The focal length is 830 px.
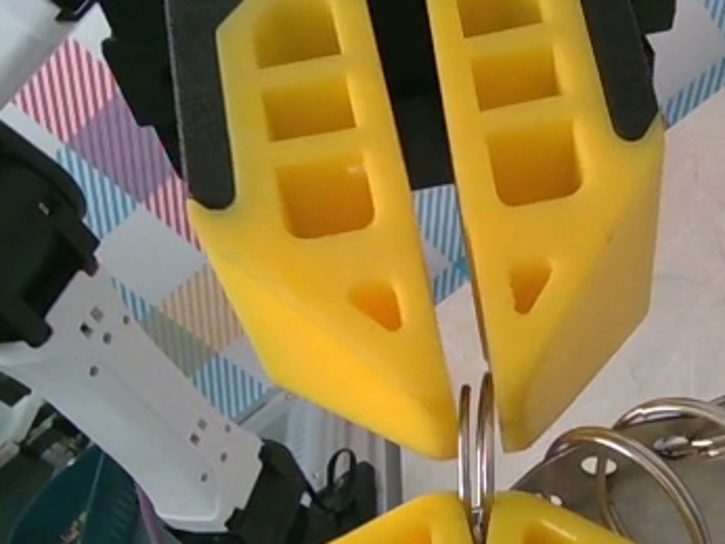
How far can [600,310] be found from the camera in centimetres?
9.3

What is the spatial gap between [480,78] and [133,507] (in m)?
0.945

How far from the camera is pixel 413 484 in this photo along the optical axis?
0.660 m

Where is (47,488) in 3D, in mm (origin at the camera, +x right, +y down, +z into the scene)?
(-364, 252, 1023)

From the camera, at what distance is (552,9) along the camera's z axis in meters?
0.102

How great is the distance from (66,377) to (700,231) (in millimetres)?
436

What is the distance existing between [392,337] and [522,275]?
0.016 m

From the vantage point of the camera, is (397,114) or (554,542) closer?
(554,542)

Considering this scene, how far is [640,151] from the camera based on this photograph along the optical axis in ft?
0.305

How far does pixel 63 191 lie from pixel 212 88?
35.7 centimetres

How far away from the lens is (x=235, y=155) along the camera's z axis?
0.100m

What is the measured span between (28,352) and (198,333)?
0.462m

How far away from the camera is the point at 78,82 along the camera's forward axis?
75.0 centimetres

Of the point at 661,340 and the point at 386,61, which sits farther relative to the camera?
the point at 661,340

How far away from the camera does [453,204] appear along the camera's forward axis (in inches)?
32.28

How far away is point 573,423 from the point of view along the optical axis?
566 millimetres

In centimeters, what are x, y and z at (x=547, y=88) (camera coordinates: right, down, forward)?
(2.4, -2.3, 10.2)

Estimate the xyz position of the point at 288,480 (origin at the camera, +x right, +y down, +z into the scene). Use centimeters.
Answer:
(-5.1, 14.7, 60.2)

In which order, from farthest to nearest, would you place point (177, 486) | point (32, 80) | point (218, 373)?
point (218, 373)
point (32, 80)
point (177, 486)

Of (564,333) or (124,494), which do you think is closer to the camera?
(564,333)

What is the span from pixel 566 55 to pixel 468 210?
0.079 ft

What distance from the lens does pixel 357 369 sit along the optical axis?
0.301 feet

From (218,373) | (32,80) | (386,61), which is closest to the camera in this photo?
(386,61)
